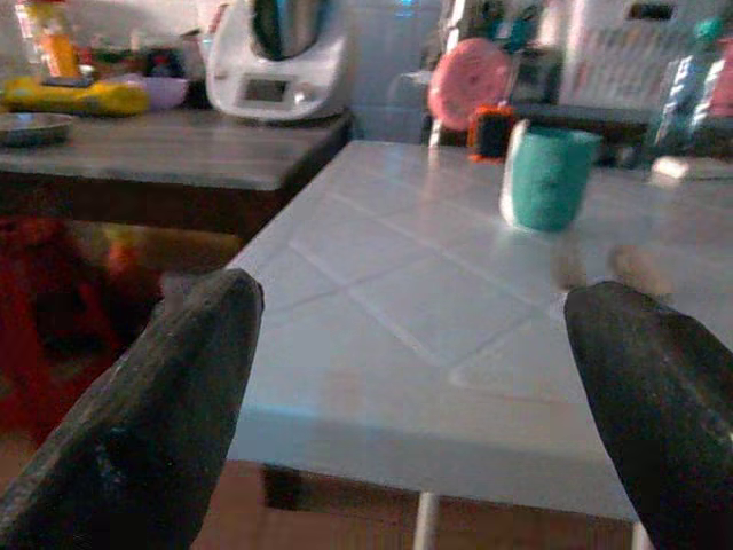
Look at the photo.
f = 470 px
**Need depth of the cup at (x=548, y=175) from the camera. In cm, please. Leave out the unit.**
42.9

**Need depth of the spot at pixel (x=164, y=112) from the camera. In cm, please. Leave out the unit.**
104.2

**Need depth of the spot at pixel (x=653, y=336) from the camera. In cm, please. Leave out the unit.**
7.4

**Need depth of the spot at pixel (x=305, y=41) from the camera. In cm, please. Leave out the unit.**
96.6

**Need depth of the spot at pixel (x=154, y=119) from the camera. In cm, please. Leave out the unit.**
95.8

**Need depth of the spot at pixel (x=470, y=36) from the camera. In cm, please. Leave out the unit.**
82.9

**what is distance between the spot at pixel (x=449, y=492) and the cup at (x=548, y=175)
In cm, please. Leave out the unit.**
30.8

**Would you say the spot at pixel (x=245, y=279) or the spot at pixel (x=449, y=492) is farther from the camera?**
spot at pixel (x=449, y=492)

